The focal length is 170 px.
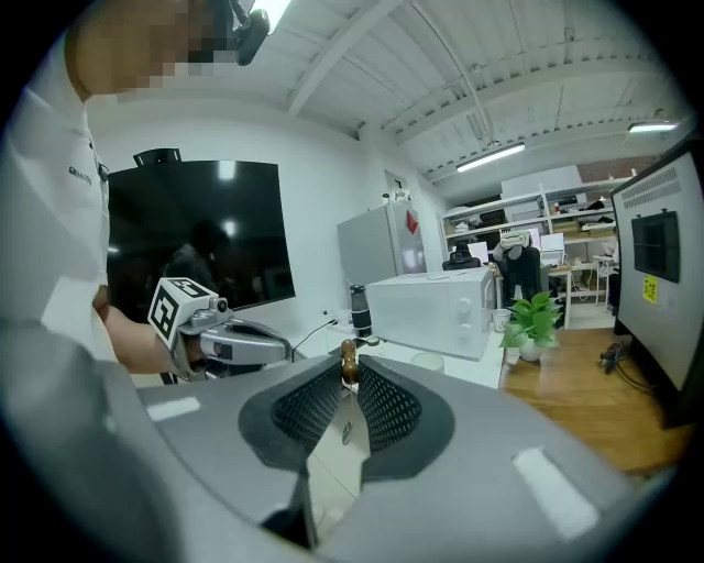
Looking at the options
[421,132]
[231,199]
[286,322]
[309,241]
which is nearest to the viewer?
[231,199]

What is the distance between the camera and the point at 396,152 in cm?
199.9

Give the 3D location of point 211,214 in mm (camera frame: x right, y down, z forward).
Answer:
(-600, -269, 557)

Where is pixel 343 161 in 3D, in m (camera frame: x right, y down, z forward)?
(-0.096, -1.256, 1.567)

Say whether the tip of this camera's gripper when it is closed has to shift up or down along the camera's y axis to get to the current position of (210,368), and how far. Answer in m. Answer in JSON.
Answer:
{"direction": "down", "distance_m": 0.075}

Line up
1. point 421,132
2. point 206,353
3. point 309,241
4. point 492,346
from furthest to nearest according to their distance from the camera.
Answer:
point 421,132 > point 309,241 > point 492,346 > point 206,353

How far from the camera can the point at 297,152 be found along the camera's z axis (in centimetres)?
124.5

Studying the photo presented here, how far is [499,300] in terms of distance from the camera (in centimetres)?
176.0

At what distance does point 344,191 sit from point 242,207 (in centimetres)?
112.3

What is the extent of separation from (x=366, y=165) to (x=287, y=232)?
1.37 m

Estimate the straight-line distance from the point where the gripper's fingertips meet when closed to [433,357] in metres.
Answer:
0.38

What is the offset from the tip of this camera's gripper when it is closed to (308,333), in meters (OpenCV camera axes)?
(-0.267, 0.294, 0.879)

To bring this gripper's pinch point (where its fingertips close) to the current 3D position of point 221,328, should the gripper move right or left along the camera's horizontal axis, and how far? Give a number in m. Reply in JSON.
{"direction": "left", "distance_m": 0.165}

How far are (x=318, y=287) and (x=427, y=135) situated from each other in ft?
9.13

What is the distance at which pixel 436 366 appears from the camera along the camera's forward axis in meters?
0.34

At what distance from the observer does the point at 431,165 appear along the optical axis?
285.4cm

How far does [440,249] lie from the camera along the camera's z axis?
3.02 m

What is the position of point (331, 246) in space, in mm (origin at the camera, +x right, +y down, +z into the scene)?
(-181, -269, 1407)

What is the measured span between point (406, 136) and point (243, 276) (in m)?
2.71

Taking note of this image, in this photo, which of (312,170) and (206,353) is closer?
(206,353)

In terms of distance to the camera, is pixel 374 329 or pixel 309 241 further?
pixel 309 241

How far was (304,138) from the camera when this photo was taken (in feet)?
4.24

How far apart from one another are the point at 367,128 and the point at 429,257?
215.0 centimetres

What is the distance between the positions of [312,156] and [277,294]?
136.3cm

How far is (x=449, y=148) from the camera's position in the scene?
7.480 ft

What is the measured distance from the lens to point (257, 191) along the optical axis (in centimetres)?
68.9
